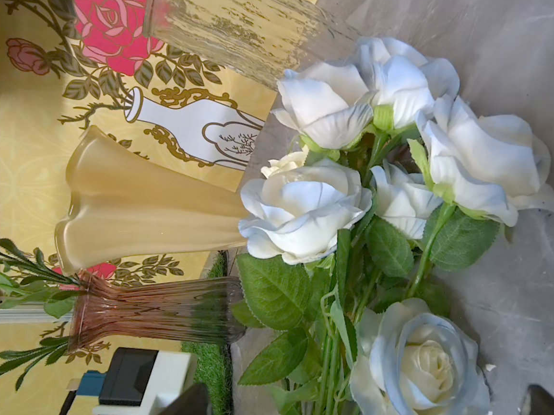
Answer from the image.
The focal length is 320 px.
How far does the camera sit from the surface at (507, 37), in centimeters?
Answer: 19.4 cm.
Could you estimate how far the surface at (453, 84) is from the camera, in centimeters?
Answer: 20.7 cm.
Estimate the true distance between the surface at (80, 249) and the surface at (47, 235). Report lengths in centimeters.
Answer: 50.8 cm.
Estimate the true distance between the surface at (453, 84) and the surface at (507, 37). Report lengths in centimeters.
Answer: 4.6 cm.
How far is it from the surface at (113, 329) over to the surface at (526, 97), in centimeters?
Answer: 53.3 cm.
Quick one: depth of the surface at (113, 329), in centimeters?
Answer: 49.7 cm.
Estimate the camera's range to the surface at (80, 249). Report lengths in centimeters.
Answer: 36.4 cm.
Estimate the distance from the camera to the surface at (47, 235). Report lengths in centimeters.
Answer: 79.7 cm.
